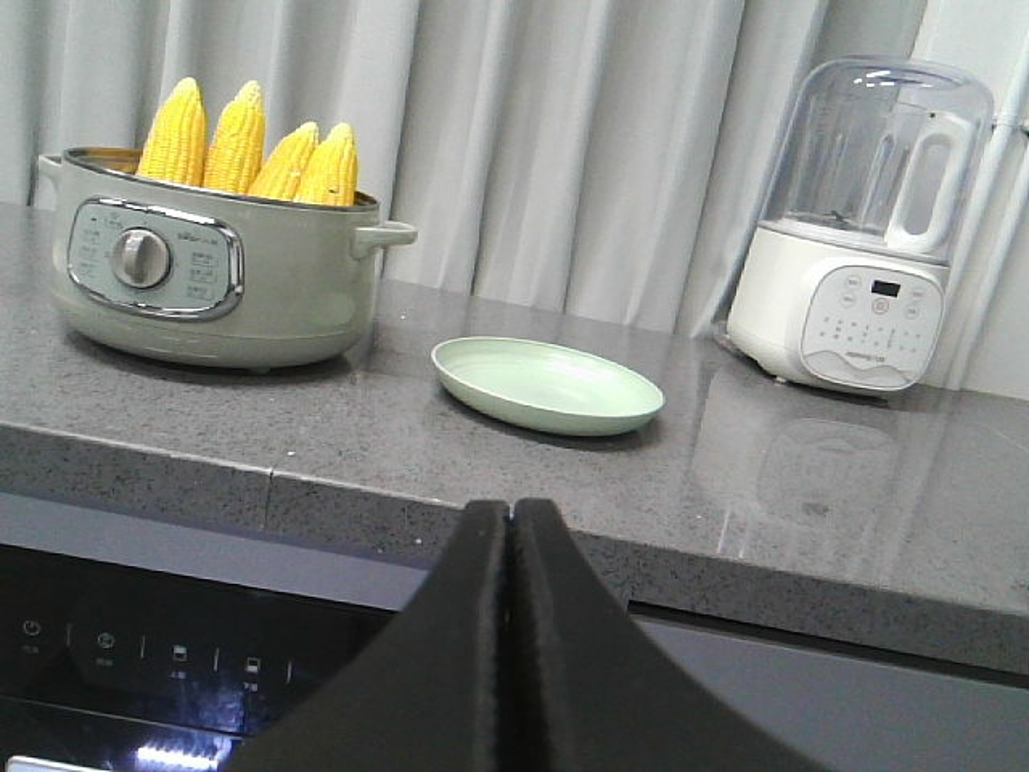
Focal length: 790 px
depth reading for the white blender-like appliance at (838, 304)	86.2 cm
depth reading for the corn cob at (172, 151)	67.0 cm
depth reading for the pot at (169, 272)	53.9 cm
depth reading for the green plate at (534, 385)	70.4 cm
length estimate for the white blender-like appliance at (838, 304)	35.8 cm
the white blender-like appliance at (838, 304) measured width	22.7 cm
